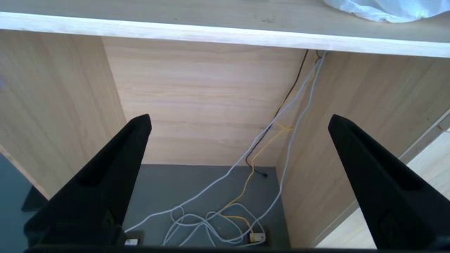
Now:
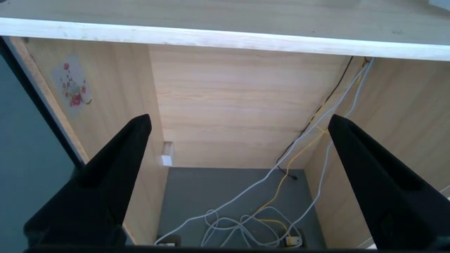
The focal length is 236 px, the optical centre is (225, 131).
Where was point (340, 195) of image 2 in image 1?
[301, 192]
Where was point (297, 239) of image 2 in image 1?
[261, 236]
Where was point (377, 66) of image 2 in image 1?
[328, 61]
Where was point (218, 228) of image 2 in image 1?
[183, 224]
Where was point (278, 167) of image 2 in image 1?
[248, 164]
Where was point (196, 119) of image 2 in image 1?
[160, 115]
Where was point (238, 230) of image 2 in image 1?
[203, 226]
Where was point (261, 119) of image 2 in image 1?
[224, 115]
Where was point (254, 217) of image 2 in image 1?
[220, 214]
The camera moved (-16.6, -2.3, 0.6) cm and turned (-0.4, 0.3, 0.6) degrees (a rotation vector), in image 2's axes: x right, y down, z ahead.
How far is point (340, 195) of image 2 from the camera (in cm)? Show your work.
Match in image 1: (301, 192)
Lens distortion: small
With the camera's turn undone = (301, 192) rotated by (0.4, -0.3, -0.6) degrees = (300, 189)
Disparity in x = 300 - 340 = -40 px
Pixels from centre = 300 - 225 = 75 px
Depth = (focal length × move right - pixels from centre × move ahead) / disparity = (236 × (-16.6) - 75 × 0.6) / (-40) = (-3917.6 - 45) / (-40) = -3962.6 / (-40) = 99.1 cm
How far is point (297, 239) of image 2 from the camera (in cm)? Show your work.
Match in image 1: (261, 236)
Lens distortion: small
With the camera's turn undone = (261, 236) rotated by (0.4, -0.3, -0.6) degrees = (261, 234)
Disparity in x = 261 - 297 = -36 px
Pixels from centre = 261 - 225 = 36 px
Depth = (focal length × move right - pixels from centre × move ahead) / disparity = (236 × (-16.6) - 36 × 0.6) / (-36) = (-3917.6 - 21.6) / (-36) = -3939.2 / (-36) = 109.4 cm
